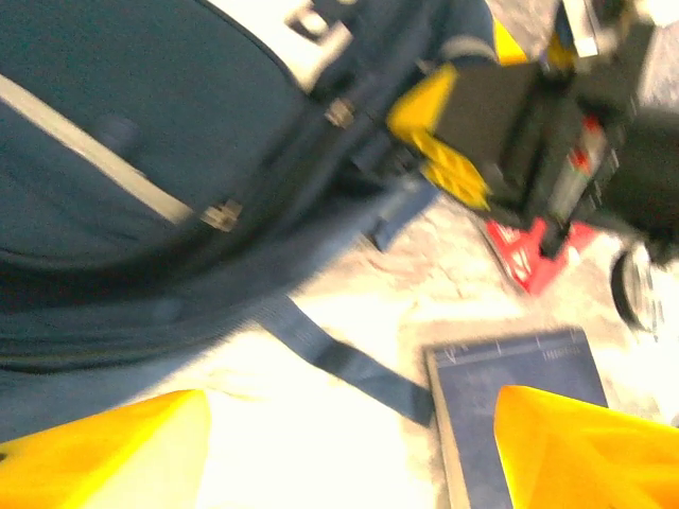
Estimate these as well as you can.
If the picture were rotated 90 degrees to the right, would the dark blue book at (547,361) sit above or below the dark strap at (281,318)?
Below.

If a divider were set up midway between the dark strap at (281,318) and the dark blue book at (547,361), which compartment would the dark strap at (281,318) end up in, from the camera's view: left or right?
Left.

